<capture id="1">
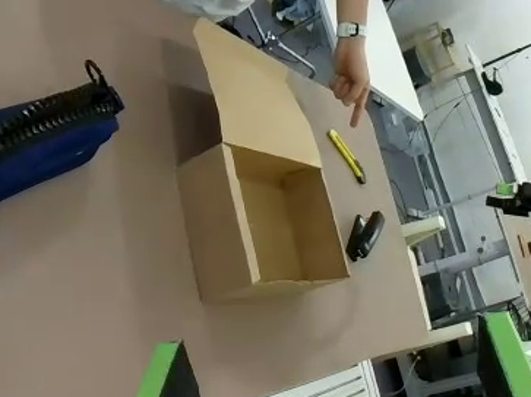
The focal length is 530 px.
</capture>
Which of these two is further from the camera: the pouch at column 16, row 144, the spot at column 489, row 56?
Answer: The spot at column 489, row 56.
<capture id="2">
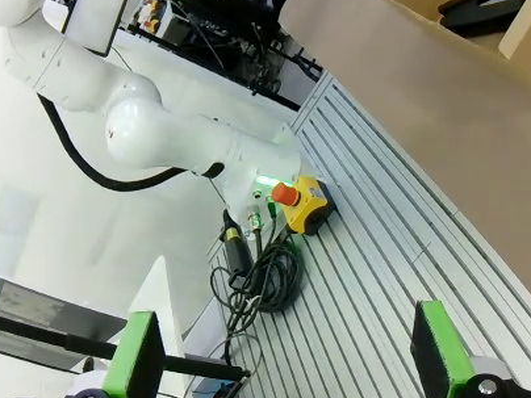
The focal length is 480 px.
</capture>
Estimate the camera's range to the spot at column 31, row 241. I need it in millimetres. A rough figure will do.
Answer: 2071 mm.
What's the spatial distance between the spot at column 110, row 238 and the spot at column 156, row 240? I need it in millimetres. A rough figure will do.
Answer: 218 mm.
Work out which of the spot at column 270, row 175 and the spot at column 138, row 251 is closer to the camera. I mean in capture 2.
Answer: The spot at column 270, row 175.
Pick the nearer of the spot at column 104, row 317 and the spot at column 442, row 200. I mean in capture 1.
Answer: The spot at column 104, row 317.
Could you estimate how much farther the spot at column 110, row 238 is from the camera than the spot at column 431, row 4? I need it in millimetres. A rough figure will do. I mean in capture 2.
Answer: 1642 mm.
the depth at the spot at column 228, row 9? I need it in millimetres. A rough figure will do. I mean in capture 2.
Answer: 2777 mm.
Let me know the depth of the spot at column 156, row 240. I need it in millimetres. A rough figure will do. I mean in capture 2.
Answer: 2262 mm.
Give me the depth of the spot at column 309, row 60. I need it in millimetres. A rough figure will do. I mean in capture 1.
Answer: 2855 mm.
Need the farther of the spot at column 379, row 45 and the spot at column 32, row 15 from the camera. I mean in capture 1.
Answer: The spot at column 379, row 45.
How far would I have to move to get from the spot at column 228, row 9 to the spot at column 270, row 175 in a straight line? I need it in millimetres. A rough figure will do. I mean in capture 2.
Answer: 2175 mm.
